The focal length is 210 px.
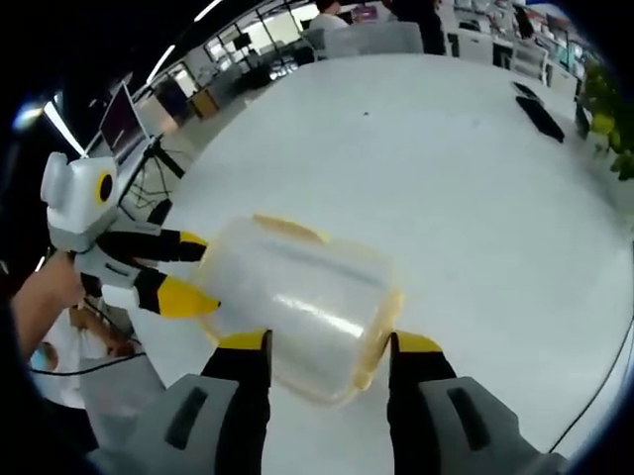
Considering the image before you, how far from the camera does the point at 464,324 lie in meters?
0.146

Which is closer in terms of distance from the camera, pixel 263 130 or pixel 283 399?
pixel 283 399

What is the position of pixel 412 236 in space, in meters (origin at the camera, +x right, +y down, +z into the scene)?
(0.089, -0.005, 0.203)

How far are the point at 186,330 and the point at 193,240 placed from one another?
0.158 metres

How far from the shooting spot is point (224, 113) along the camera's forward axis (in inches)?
122.67

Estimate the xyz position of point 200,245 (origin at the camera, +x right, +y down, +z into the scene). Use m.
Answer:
(-0.124, 0.005, 0.182)

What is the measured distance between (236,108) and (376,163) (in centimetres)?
397.1

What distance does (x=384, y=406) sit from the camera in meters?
0.134

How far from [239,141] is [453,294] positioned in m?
0.536

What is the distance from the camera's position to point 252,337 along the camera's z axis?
0.316 feet

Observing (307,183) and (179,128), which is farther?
(179,128)

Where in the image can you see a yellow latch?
(287, 230)

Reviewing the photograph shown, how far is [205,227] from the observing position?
1.059ft

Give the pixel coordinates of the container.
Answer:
[297, 302]

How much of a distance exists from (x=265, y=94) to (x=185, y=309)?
0.795 m

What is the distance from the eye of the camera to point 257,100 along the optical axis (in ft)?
2.035

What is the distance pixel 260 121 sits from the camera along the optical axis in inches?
18.82

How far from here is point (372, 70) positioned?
46.9 centimetres

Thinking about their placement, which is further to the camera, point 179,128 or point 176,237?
point 179,128
